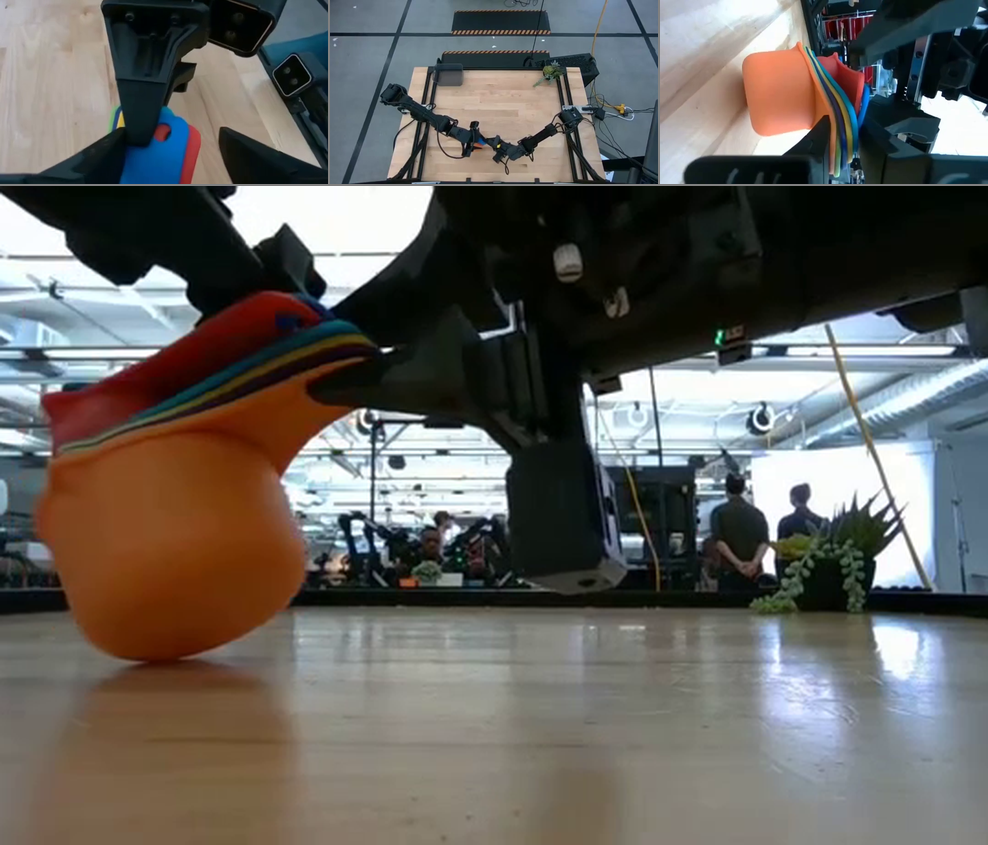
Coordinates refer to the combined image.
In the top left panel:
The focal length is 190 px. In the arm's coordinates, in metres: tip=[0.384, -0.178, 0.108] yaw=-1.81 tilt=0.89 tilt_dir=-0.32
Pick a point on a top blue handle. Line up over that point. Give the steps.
Top blue handle: at (162, 153)
Where the gripper would land: (172, 138)
Error right in the image ≈ -0.007 m
Error up in the image ≈ -0.012 m
Image right, in the arm's axes = (cos(yaw), sin(yaw)) = (cos(-1.81), sin(-1.81)) = (-0.237, -0.972)
Image up, in the arm's axes = (-sin(yaw), cos(yaw)) = (0.972, -0.237)
Move = error right * image right + error up * image up = -0.007 * (-0.237, -0.972) + (-0.012) * (0.972, -0.237) = (-0.010, 0.010) m
Target = tip + move = (0.384, -0.178) + (-0.010, 0.010) = (0.374, -0.168) m
Distance to move = sqrt((-0.010)^2 + 0.010^2) = 0.014 m
Lined up before the move (within 0.02 m)? 0.014 < 0.02, so yes
